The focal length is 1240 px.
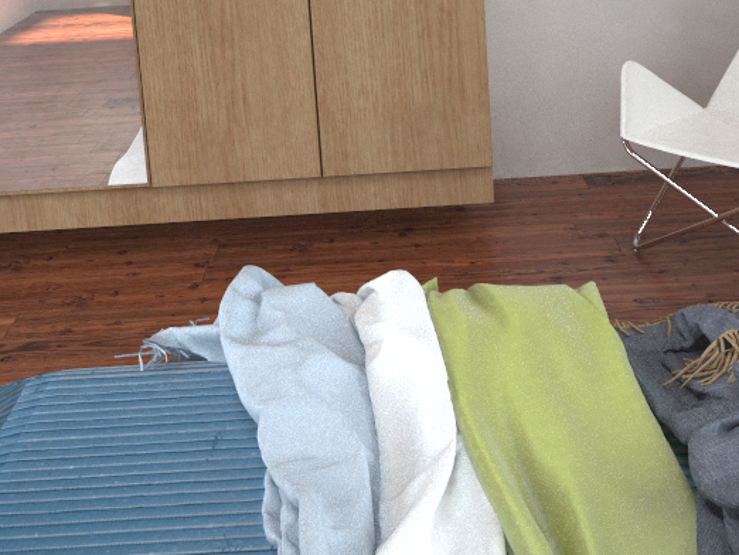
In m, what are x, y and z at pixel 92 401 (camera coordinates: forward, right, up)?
(1.97, -0.42, -0.18)

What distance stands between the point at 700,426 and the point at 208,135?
1.82 m

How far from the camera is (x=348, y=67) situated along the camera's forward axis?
3089 mm

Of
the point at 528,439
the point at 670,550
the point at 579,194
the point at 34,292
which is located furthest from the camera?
the point at 579,194

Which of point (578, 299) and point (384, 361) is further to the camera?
point (578, 299)

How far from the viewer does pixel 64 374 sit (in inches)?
81.8

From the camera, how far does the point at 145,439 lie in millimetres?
1850

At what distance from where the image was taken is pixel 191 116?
3141 mm

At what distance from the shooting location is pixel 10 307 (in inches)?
124

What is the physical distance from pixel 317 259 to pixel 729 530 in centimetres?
199

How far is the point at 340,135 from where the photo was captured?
315 centimetres

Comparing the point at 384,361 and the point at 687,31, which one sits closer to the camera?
the point at 384,361

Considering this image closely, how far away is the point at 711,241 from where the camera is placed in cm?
322

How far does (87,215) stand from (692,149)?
1550 mm

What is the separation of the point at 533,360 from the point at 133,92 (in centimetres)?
168

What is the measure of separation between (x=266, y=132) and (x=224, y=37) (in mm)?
267

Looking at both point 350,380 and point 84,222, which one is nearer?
point 350,380

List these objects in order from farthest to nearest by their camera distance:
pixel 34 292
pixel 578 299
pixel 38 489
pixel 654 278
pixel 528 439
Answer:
pixel 34 292 > pixel 654 278 > pixel 578 299 > pixel 38 489 > pixel 528 439

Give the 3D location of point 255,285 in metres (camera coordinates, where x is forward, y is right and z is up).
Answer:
(2.08, -0.19, -0.01)

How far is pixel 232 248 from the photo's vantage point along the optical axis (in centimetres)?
342

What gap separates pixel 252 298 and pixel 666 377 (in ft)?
2.19

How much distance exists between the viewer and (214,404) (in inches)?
76.3

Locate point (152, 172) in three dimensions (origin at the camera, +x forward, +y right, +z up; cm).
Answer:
(320, -56, 27)
